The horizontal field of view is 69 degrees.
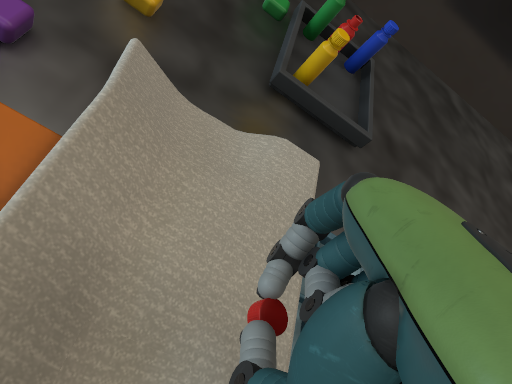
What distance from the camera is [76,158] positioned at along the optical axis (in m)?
0.21

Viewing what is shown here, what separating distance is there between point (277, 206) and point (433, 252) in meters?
0.22

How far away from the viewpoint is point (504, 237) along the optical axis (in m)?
0.62

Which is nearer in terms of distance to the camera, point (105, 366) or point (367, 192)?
point (367, 192)

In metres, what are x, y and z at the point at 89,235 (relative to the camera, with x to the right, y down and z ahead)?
(-0.092, 0.024, 0.206)

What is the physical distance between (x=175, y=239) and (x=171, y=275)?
0.03 meters

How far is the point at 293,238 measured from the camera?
7.17 inches

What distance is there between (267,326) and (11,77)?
0.845 feet

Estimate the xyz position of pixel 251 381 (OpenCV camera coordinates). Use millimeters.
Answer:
(-2, 70, 137)

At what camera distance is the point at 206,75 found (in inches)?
15.47

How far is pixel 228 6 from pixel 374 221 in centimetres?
44.8

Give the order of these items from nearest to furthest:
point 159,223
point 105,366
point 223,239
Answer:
point 105,366, point 159,223, point 223,239

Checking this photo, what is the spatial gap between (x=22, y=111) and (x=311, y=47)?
0.39 metres

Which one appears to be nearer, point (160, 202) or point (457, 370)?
point (457, 370)

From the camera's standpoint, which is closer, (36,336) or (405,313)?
(405,313)

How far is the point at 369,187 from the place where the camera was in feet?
0.41

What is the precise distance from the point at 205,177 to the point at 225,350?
0.12 m

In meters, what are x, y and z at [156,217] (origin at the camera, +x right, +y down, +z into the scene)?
(-0.066, 0.017, 0.247)

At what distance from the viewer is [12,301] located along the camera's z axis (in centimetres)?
16.8

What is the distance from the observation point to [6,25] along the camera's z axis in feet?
0.88

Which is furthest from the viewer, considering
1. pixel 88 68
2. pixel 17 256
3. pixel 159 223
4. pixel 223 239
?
pixel 88 68

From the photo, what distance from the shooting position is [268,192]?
31.3cm

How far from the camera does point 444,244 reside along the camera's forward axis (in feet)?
0.30
